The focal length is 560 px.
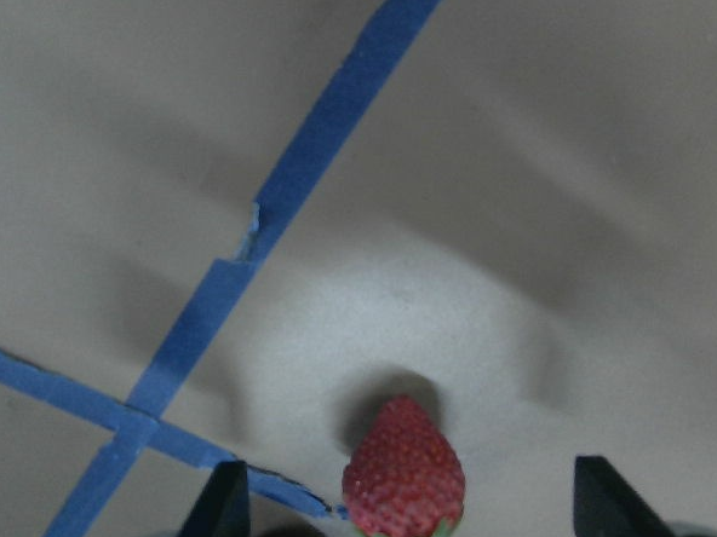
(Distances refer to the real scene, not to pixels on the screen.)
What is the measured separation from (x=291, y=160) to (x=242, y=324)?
0.141ft

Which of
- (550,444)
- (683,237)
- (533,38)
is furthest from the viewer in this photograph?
(550,444)

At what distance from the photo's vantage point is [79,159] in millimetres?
120

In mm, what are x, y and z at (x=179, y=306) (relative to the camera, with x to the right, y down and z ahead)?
(-43, 9, 136)

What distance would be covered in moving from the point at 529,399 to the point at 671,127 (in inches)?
3.08

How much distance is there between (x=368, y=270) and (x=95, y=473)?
0.10 metres

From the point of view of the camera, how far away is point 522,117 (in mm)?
124

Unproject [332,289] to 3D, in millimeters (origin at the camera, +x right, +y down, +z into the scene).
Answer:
(-6, 5, 137)

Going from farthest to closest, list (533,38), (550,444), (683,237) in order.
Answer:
(550,444), (683,237), (533,38)

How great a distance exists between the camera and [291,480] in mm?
161

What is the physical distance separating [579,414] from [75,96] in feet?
0.49

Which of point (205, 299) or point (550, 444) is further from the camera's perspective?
point (550, 444)

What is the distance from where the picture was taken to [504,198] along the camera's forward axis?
5.16 inches

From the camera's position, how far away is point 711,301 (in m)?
0.15

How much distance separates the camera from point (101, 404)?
145 mm

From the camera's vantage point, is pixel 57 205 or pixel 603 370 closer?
pixel 57 205

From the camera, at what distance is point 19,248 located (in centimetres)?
12.7

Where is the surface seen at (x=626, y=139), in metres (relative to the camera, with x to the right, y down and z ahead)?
(0.061, -0.029, 0.128)

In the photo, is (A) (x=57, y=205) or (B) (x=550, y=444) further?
(B) (x=550, y=444)

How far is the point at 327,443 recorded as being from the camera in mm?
157

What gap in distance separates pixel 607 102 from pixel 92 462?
6.22 inches

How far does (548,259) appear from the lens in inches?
5.45
